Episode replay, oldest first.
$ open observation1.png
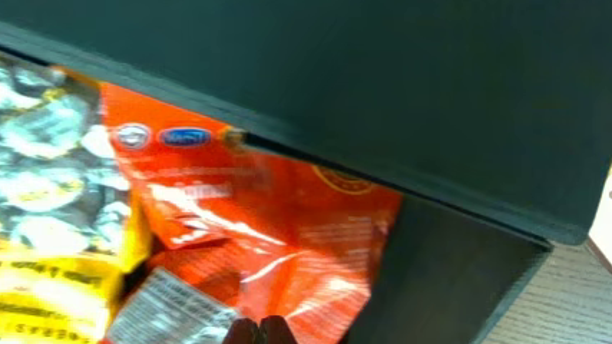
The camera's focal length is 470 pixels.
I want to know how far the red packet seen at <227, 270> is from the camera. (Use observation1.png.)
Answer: 0.149 m
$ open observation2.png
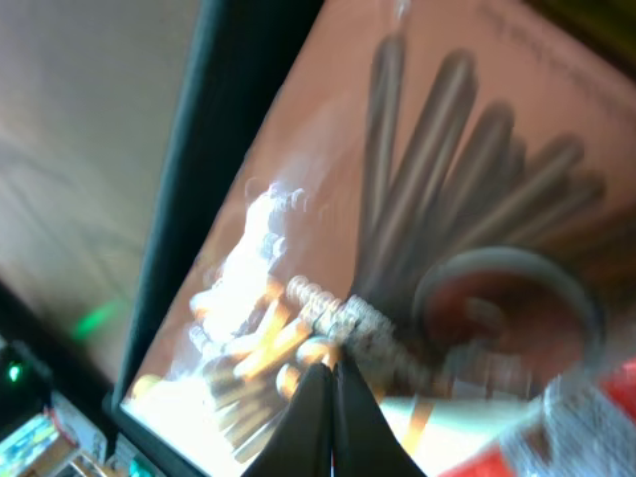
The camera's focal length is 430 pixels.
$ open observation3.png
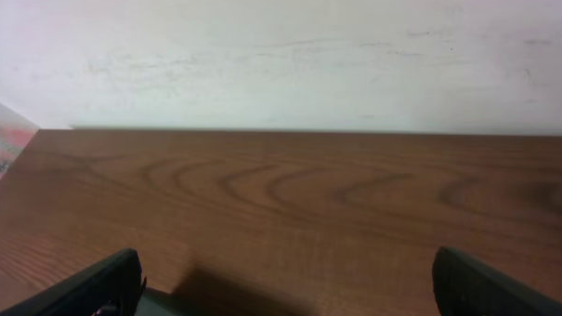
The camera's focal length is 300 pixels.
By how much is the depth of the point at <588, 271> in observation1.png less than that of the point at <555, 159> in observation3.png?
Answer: 0.125 m
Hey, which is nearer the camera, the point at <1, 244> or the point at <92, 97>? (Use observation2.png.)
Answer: the point at <92, 97>
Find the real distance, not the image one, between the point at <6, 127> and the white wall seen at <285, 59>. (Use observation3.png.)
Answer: 1.094 m
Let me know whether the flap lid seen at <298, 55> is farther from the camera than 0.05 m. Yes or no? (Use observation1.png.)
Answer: yes
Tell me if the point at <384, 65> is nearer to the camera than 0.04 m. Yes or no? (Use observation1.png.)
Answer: no
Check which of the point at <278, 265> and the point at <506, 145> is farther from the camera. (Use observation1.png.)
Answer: the point at <278, 265>
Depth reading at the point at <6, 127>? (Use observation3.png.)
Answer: 0.998 m
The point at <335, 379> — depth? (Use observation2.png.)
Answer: 0.085 m
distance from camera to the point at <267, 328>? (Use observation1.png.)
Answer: 0.085 m
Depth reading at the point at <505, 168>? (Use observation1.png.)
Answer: 0.096 m
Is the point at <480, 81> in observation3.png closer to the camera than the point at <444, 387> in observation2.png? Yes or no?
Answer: no
